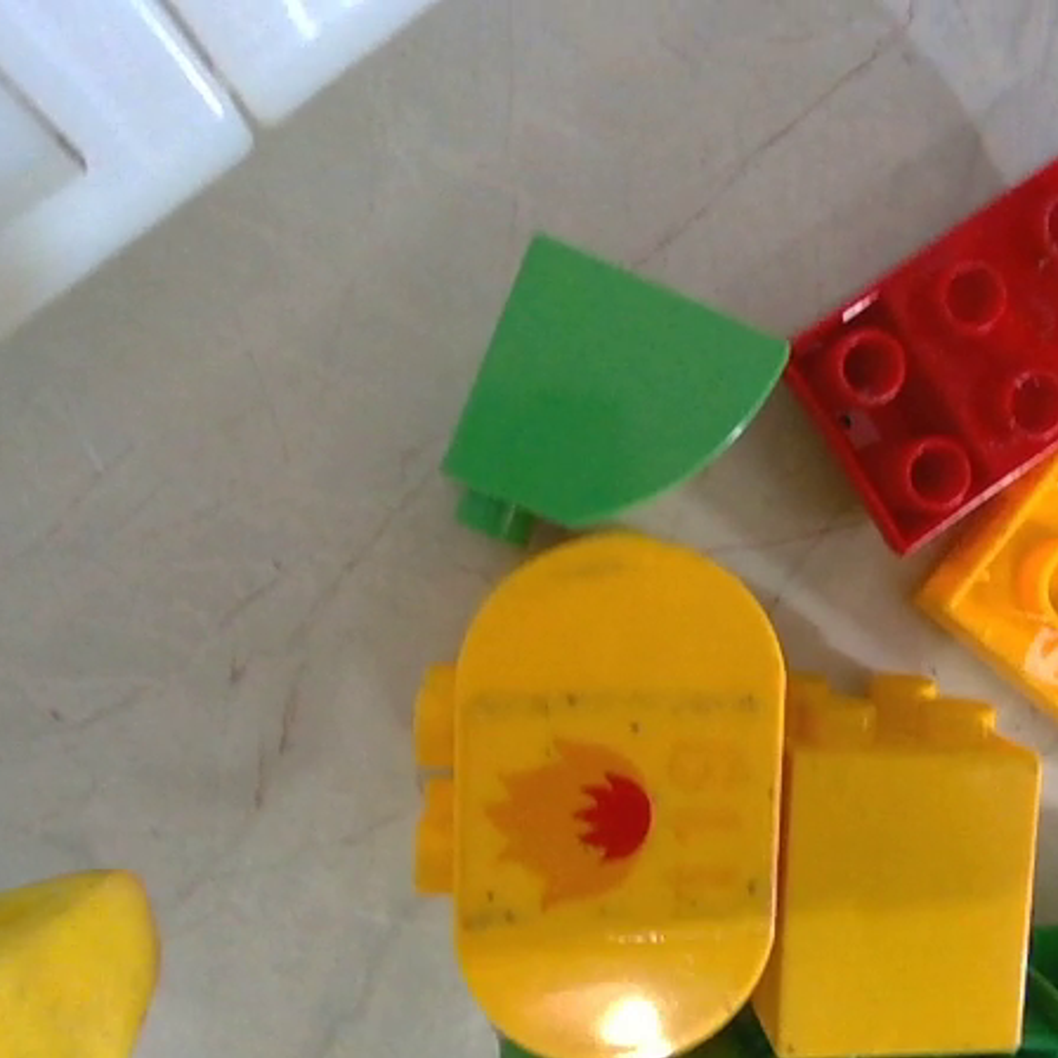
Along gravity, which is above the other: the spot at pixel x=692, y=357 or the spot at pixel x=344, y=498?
the spot at pixel x=692, y=357
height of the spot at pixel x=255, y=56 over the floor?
0.03 m
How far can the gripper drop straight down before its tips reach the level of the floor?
0.05 m
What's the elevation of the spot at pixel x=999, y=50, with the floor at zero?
0.00 m
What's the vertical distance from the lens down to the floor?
0.13 m
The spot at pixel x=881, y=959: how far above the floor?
0.03 m
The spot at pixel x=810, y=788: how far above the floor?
0.03 m
